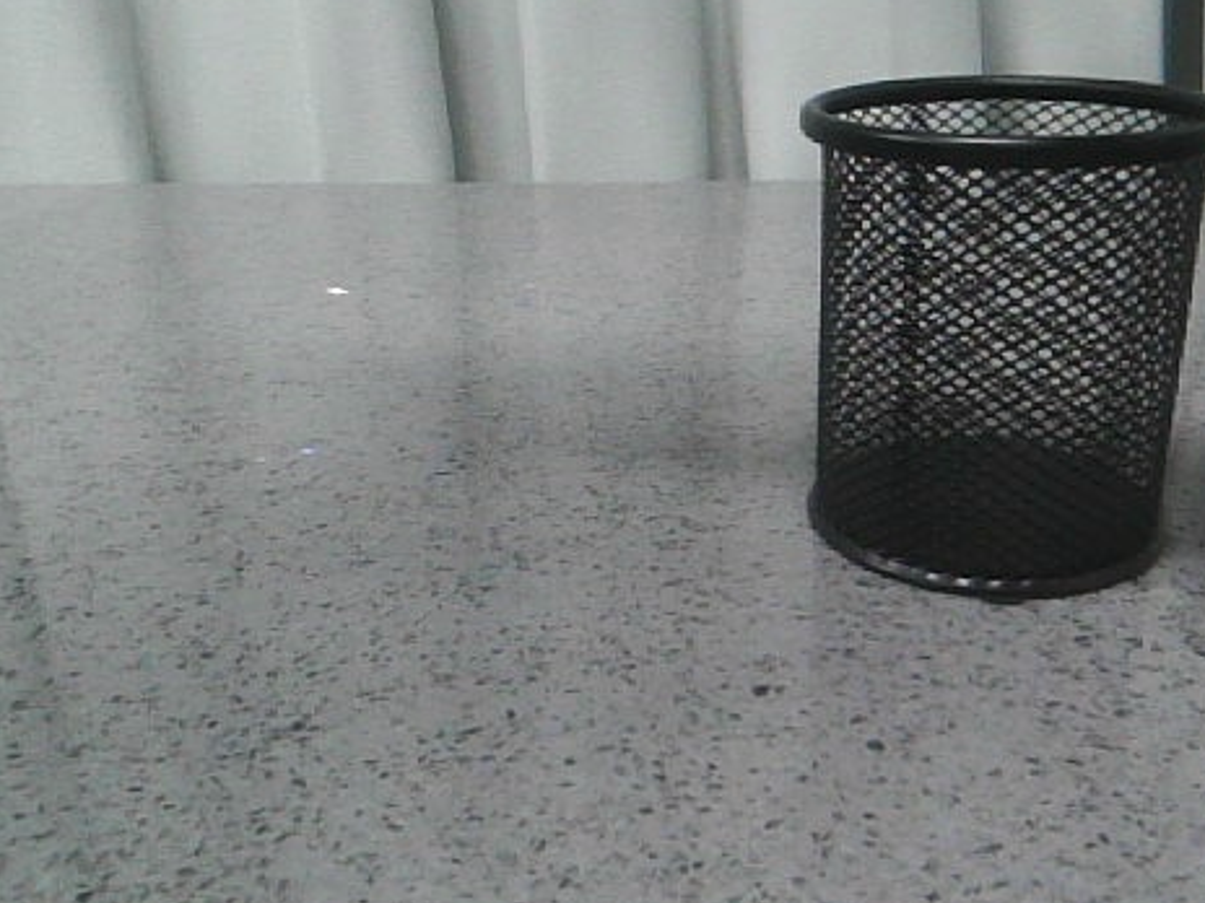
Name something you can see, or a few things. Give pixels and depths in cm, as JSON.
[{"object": "grey pleated curtain", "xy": [35, 24], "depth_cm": 63.7}, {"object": "black mesh pen cup", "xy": [1011, 260], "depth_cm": 24.3}]
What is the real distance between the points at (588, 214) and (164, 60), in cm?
24.7
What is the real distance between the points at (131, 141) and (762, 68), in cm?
33.2
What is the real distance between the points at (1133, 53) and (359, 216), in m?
0.419
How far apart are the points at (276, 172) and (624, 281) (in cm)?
20.3
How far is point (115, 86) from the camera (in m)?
0.656
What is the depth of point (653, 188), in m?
0.675
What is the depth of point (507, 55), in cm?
68.4
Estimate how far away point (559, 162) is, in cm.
67.1
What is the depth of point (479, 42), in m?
0.692
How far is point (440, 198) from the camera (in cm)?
67.9
